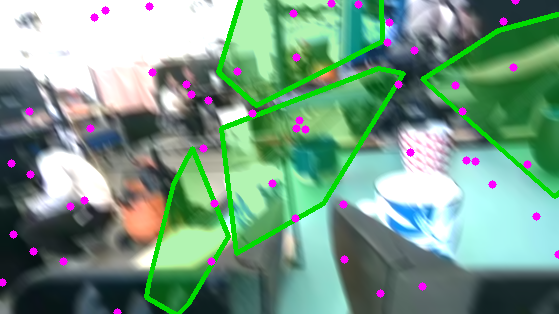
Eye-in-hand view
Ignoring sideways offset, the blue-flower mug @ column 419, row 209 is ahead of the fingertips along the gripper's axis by 14.6cm.
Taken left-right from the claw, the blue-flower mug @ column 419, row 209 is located 12.4cm to the right.
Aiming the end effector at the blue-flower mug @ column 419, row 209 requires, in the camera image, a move down.
